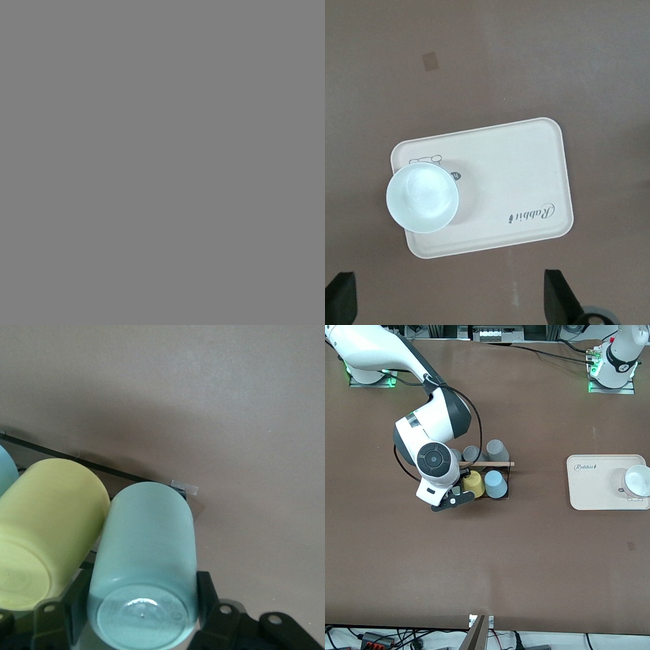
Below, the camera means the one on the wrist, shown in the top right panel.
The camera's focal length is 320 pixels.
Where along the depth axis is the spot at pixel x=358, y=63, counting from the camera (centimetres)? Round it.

54 centimetres

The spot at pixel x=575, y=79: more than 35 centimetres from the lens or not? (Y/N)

Y

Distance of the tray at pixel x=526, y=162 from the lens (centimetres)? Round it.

57 centimetres

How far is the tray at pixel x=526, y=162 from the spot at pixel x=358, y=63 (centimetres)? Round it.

34 centimetres

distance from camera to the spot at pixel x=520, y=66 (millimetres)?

552 millimetres

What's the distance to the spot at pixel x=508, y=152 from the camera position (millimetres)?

570 millimetres

